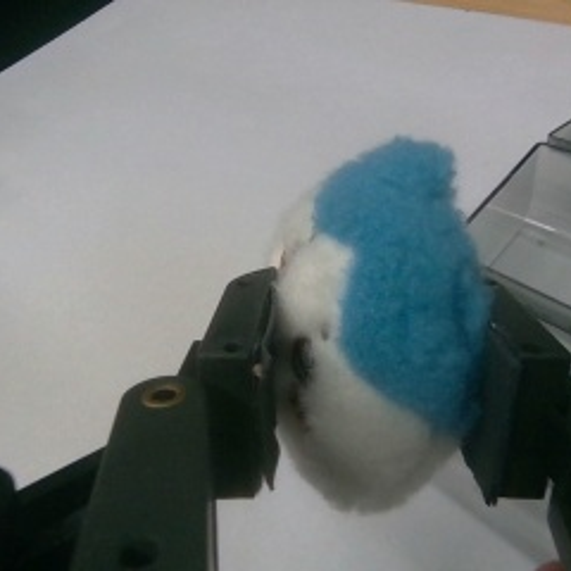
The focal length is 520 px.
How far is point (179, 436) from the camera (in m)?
0.062
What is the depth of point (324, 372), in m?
0.083
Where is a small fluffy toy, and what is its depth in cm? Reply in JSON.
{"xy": [384, 293], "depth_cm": 8.0}
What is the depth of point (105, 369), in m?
0.259
